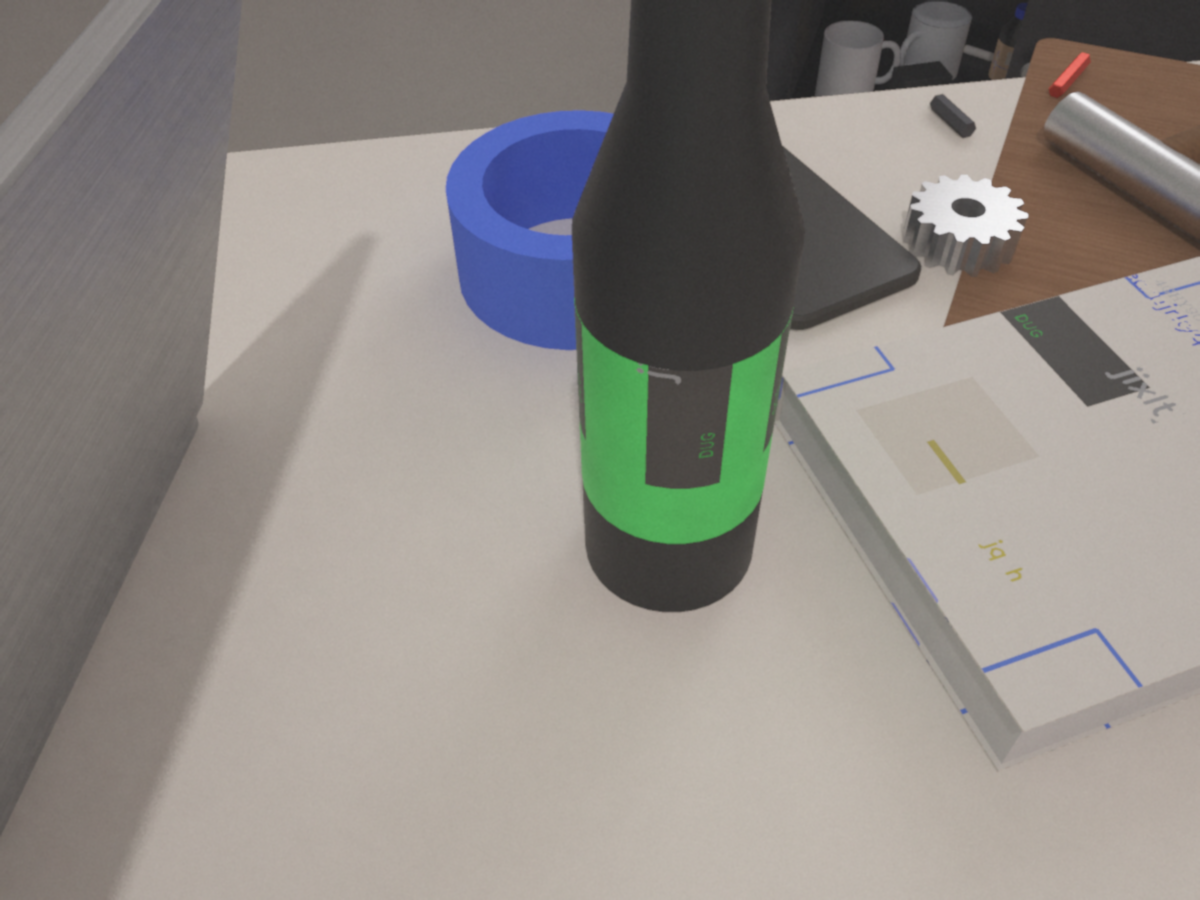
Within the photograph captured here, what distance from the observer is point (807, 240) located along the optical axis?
47.1 cm

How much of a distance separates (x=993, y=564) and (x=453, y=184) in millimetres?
260

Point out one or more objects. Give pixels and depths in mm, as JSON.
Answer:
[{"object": "gear", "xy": [964, 225], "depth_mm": 459}]

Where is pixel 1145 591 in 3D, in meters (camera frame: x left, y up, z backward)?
(-0.169, -0.044, -0.323)

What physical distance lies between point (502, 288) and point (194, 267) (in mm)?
132

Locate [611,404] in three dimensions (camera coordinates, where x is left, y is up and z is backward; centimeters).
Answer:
(-0.3, 1.3, -28.7)

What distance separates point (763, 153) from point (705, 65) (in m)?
0.028

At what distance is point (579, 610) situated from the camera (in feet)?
1.162

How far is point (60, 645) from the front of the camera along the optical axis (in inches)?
12.14

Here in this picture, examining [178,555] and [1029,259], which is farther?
[1029,259]

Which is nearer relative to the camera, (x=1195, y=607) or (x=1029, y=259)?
(x=1195, y=607)

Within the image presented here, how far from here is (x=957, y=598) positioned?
0.323 metres

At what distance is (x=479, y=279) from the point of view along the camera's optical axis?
431 millimetres

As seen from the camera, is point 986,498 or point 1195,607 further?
point 986,498

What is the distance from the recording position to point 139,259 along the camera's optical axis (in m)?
0.264

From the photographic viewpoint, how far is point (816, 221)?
0.480m

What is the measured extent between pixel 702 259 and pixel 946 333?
0.629ft

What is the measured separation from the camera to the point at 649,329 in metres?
0.258
